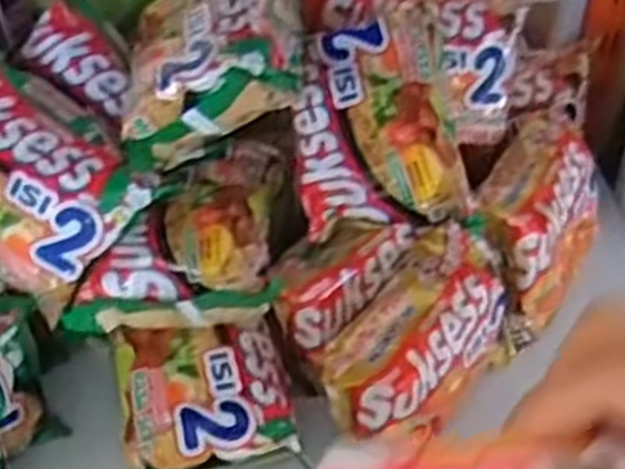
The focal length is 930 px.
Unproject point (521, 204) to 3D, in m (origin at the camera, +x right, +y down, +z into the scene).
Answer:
(0.136, -0.019, 0.596)

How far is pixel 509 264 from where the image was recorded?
23.99 inches

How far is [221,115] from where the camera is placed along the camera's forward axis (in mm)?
558

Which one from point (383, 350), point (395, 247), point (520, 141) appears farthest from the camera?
point (520, 141)

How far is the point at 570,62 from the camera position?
69.9 centimetres

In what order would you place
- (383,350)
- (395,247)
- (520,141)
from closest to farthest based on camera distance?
1. (383,350)
2. (395,247)
3. (520,141)

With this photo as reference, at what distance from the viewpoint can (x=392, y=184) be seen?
1.770 feet

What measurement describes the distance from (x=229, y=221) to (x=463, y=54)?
0.201m

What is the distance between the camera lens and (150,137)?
56.0 cm

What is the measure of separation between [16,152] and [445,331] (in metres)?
0.271

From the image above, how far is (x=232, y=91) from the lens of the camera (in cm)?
53.9

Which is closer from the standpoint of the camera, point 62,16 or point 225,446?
point 225,446

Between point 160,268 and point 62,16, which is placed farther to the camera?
point 62,16

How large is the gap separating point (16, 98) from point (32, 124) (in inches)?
0.90

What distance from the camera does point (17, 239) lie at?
55.6 cm

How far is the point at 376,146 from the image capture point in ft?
1.788

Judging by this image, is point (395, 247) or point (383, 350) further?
point (395, 247)

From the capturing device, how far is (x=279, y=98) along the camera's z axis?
0.561m

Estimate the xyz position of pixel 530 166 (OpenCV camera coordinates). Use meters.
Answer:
(0.147, -0.046, 0.619)

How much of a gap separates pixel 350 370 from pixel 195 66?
0.195 meters

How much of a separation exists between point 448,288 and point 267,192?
0.418 feet

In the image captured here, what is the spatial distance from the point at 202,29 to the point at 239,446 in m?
0.245

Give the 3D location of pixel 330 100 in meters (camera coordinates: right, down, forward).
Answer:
(0.011, -0.080, 0.562)
